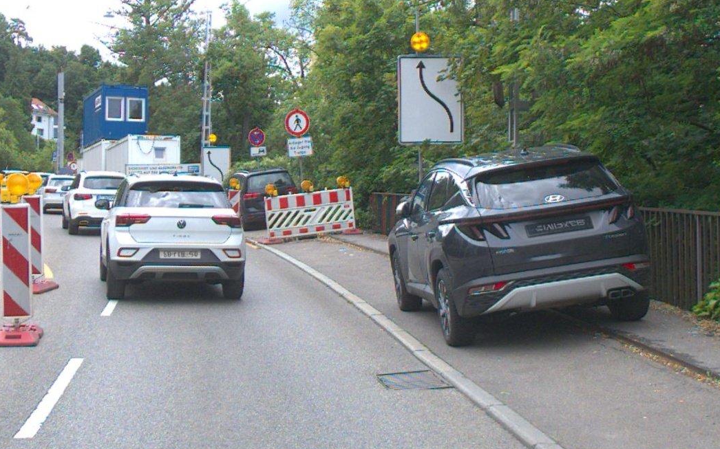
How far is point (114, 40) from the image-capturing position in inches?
2290

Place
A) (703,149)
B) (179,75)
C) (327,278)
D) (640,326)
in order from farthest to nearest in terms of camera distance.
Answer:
(179,75) > (327,278) > (703,149) > (640,326)

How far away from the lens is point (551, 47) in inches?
565

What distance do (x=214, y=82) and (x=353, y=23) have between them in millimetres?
26637

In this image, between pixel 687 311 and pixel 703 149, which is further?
pixel 703 149

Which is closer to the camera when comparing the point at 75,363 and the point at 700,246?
the point at 75,363

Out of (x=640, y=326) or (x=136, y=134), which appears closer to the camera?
(x=640, y=326)

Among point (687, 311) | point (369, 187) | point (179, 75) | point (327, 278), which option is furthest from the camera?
point (179, 75)

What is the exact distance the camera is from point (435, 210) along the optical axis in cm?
1137

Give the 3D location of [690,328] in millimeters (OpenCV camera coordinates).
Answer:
(2845, 854, 9922)

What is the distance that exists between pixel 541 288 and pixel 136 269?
5402mm

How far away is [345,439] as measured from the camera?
6854mm

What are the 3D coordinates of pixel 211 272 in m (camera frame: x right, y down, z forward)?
(-1.78, 0.55, 13.27)

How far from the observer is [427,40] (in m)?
26.8

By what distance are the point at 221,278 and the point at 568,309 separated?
4271 mm

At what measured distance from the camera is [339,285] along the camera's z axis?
52.9 ft

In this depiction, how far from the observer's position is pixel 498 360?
377 inches

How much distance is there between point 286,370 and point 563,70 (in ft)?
15.9

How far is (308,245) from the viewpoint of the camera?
2466 cm

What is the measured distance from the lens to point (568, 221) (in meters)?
9.73

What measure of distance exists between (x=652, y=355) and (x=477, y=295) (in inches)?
60.5

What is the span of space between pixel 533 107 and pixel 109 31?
148 feet

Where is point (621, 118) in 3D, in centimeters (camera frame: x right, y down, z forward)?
(271, -105, 1174)
